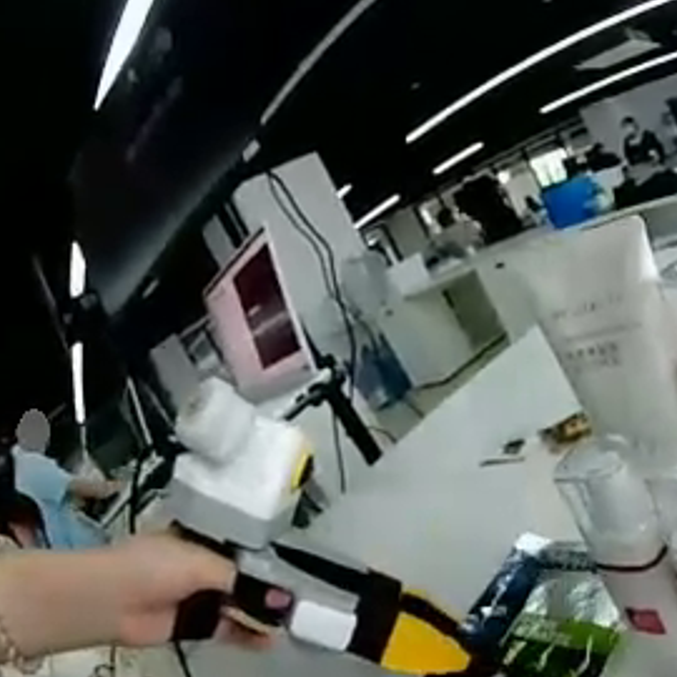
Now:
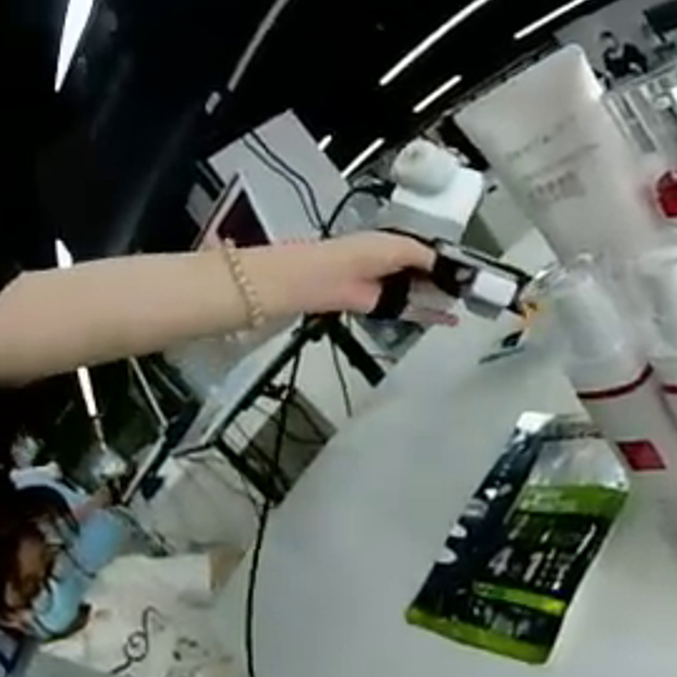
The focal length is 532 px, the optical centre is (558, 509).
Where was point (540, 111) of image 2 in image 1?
[589, 278]
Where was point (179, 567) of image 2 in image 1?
hidden
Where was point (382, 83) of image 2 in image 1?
[407, 140]
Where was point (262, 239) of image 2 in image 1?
[277, 297]
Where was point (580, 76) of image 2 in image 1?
[634, 254]
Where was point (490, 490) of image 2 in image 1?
[485, 608]
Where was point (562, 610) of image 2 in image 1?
out of view
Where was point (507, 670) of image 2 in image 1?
out of view
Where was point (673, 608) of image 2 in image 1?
out of view
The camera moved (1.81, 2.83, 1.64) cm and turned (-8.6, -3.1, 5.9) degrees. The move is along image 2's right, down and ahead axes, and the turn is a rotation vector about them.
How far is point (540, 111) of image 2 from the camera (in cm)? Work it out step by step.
Match in image 1: (589, 278)
Lens distortion: too large to triangulate
Depth by eye ~ 14.8 cm
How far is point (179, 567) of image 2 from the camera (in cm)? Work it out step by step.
Match in image 1: hidden, so can't triangulate
Depth by eye ~ 79.8 cm
